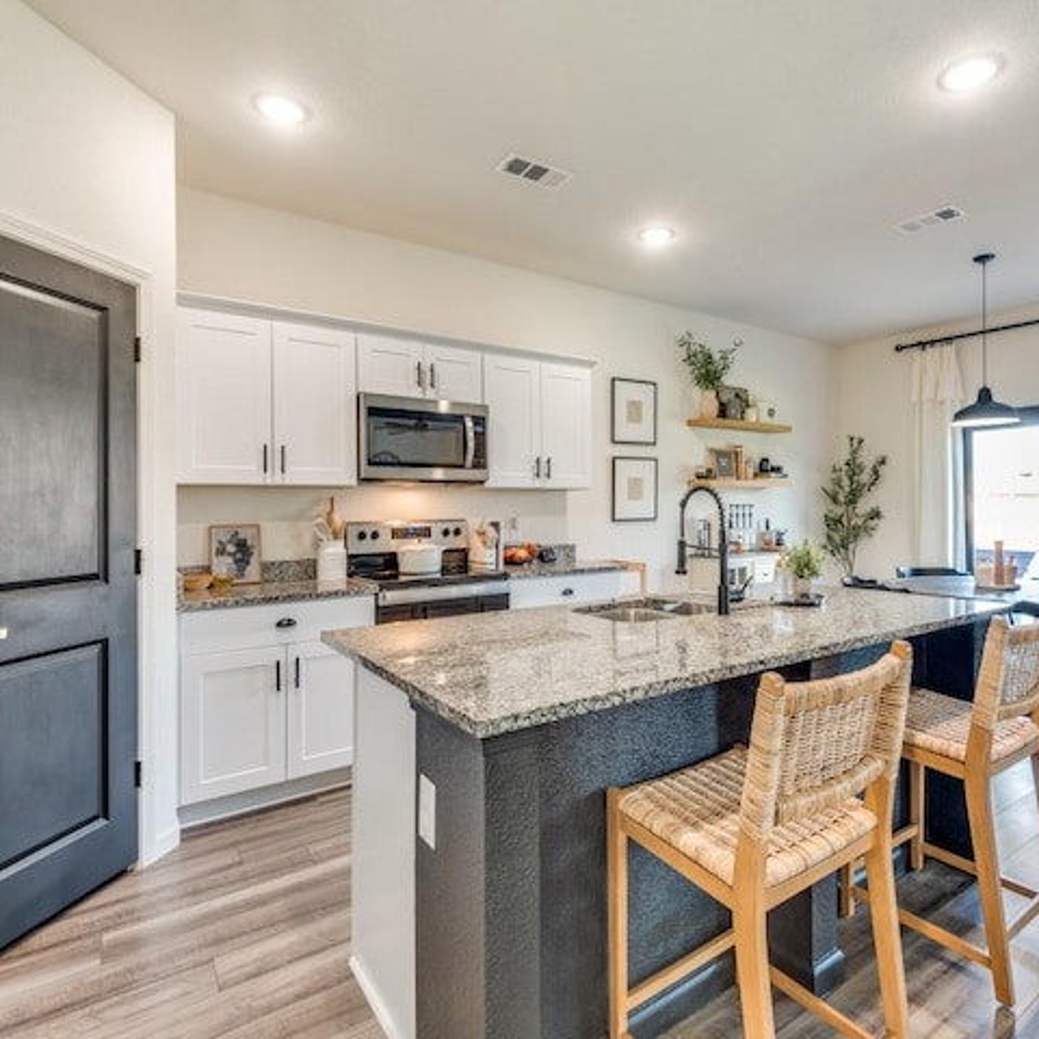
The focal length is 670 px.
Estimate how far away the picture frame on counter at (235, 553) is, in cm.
341.4
